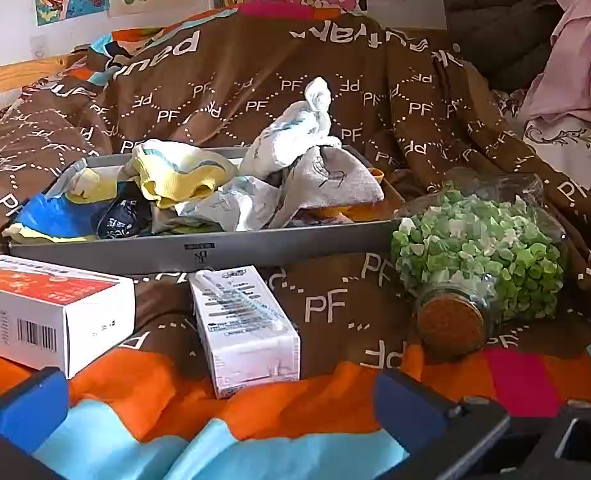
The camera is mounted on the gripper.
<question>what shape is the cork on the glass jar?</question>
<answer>the cork looks round from this end.</answer>
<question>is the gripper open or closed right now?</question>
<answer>it's open, with its two fingers spread wide apart.</answer>
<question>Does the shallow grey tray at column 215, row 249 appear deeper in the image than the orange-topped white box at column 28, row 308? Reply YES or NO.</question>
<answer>YES</answer>
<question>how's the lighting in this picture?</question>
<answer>bright enough to see everything clearly</answer>
